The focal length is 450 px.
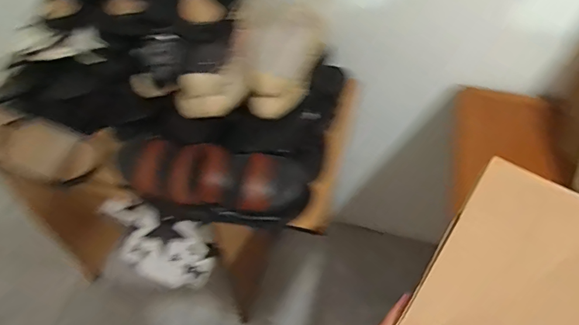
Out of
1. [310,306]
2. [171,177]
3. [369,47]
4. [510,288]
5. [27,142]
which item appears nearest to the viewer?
[510,288]

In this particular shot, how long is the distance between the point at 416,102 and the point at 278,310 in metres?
0.799

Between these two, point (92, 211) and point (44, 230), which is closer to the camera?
point (92, 211)

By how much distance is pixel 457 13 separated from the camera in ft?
3.064

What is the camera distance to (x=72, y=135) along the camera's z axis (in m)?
0.862

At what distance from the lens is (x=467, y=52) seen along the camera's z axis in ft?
3.140

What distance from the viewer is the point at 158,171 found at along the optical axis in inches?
29.49

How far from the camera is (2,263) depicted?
1426 mm

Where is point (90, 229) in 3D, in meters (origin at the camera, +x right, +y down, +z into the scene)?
(-0.604, 0.204, 1.367)

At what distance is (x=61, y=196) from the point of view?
1.304m

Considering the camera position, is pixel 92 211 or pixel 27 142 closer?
pixel 27 142

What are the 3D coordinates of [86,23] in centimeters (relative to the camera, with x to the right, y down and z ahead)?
(-36.3, -24.9, 80.4)

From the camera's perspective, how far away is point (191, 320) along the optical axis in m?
1.410

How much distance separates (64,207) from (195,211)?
79.0 centimetres

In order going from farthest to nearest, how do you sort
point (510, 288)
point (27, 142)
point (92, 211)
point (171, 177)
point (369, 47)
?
1. point (92, 211)
2. point (369, 47)
3. point (27, 142)
4. point (171, 177)
5. point (510, 288)

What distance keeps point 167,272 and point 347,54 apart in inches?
29.76

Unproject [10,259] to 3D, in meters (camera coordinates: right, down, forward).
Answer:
(-0.890, 0.309, 1.434)

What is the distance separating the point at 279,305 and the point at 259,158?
0.832 m

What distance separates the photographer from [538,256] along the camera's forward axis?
1.300 ft

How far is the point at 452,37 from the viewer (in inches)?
37.50

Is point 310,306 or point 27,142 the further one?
point 310,306

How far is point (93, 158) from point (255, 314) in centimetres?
80.3

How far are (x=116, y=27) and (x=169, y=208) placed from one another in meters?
0.322
